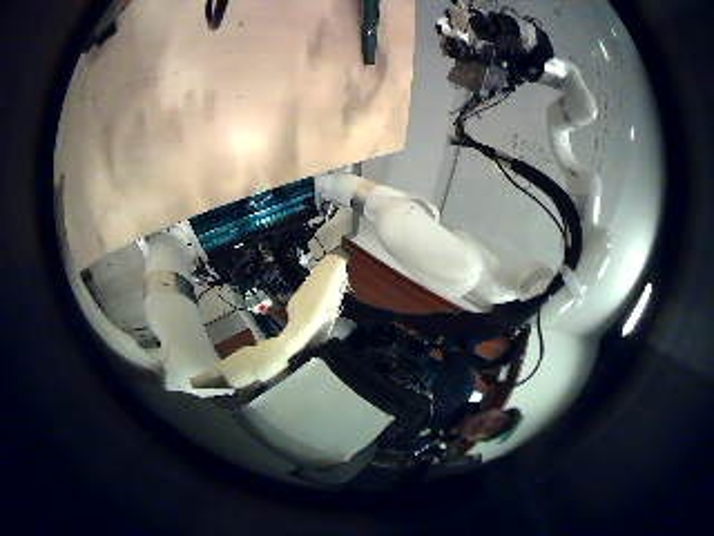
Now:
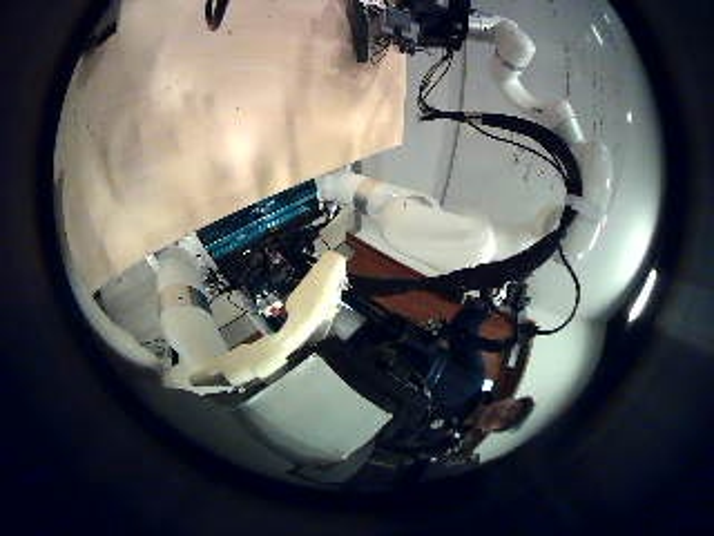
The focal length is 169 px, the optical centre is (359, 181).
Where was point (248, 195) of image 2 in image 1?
[246, 189]
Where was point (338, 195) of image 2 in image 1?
[336, 195]
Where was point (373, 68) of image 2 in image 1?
[380, 69]
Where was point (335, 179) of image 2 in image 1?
[334, 179]
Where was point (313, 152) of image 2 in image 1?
[313, 151]
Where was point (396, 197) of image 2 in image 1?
[395, 202]
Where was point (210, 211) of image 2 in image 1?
[207, 201]
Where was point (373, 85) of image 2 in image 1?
[379, 87]
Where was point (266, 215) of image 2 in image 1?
[261, 210]
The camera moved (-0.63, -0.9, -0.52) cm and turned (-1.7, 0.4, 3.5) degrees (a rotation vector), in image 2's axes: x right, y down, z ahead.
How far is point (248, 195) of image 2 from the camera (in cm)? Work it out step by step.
Same point in image 1: (246, 189)
Lens distortion: too large to triangulate
Estimated depth ≈ 28.6 cm
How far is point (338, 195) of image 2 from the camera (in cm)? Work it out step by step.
Same point in image 1: (336, 195)
Lens distortion: small
Without the rotation = (336, 195) rotated by (1.7, -0.4, -3.5) degrees = (336, 191)
Disparity in y = 191 - 195 = -4 px, too small to triangulate
Estimated depth ≈ 45.6 cm
